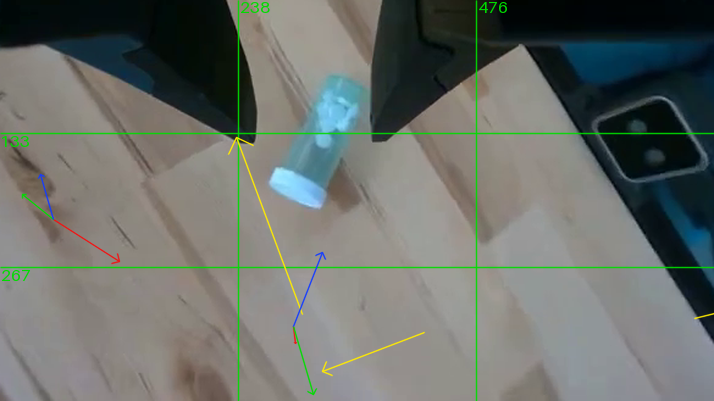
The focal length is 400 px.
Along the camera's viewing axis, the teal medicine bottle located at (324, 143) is 194 mm out.
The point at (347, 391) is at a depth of 190 mm.
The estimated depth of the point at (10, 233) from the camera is 163 mm.
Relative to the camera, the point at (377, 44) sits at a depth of 91 mm.
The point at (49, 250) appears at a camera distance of 166 mm.
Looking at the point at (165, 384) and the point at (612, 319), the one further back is the point at (612, 319).
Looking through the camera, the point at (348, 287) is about 195 mm away.
